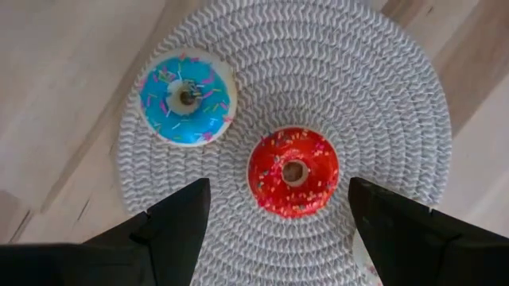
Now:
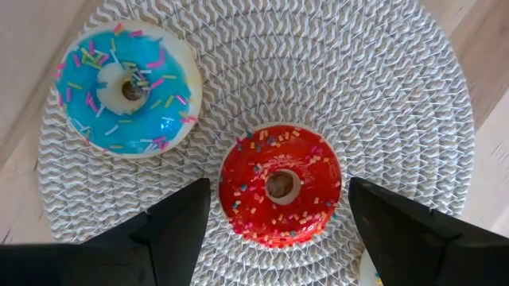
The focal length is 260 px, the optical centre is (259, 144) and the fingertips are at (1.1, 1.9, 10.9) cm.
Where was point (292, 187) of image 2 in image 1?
[302, 173]
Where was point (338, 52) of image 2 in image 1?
[340, 70]
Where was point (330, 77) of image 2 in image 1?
[333, 90]
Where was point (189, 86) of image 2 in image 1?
[229, 96]
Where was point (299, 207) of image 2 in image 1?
[306, 188]
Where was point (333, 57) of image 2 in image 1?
[336, 75]
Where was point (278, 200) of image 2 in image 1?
[291, 183]
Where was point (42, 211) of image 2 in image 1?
[114, 184]
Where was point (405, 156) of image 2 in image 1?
[393, 153]
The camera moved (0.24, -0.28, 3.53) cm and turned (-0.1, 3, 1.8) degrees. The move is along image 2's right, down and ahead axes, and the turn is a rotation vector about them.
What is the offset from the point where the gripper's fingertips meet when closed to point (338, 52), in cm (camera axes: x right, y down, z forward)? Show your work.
Same point in image 1: (340, 70)
Lens distortion: small, but the point shifts too little to triangulate reliably
Depth ≈ 11.1 cm
Right of the camera = (x − centre x) × depth / focal length = (338 − 259) × 11.1 / 260 = 3.4 cm
Down from the camera = (y − centre y) × depth / focal length = (52 − 144) × 11.1 / 260 = -3.9 cm
From the fingertips = (right, down, depth) − fingertips = (3.4, -3.9, 11.1) − (1.1, 1.9, 10.9) = (2.3, -5.8, 0.2) cm
Between the fingers? no
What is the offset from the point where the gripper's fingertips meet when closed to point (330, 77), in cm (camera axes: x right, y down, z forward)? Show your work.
Same point in image 1: (333, 90)
Lens distortion: small
Without the rotation = (333, 90) rotated by (0.1, -3, -1.8) degrees = (317, 88)
Disparity in x = 317 − 330 = -13 px
Pixels from centre = 317 − 259 = 58 px
Depth = (focal length × move right − pixels from centre × move ahead) / disparity = (260 × 0.24 − 58 × 3.53) / (-13) = (62.4 − 204.74) / (-13) = -142.34 / (-13) = 10.9 cm
Right of the camera = (x − centre x) × depth / focal length = (330 − 259) × 10.9 / 260 = 3.0 cm
Down from the camera = (y − centre y) × depth / focal length = (77 − 144) × 10.9 / 260 = -2.8 cm
From the fingertips = (right, down, depth) − fingertips = (3.0, -2.8, 10.9) − (1.1, 1.9, 10.9) = (1.9, -4.7, 0.0) cm
Between the fingers? no
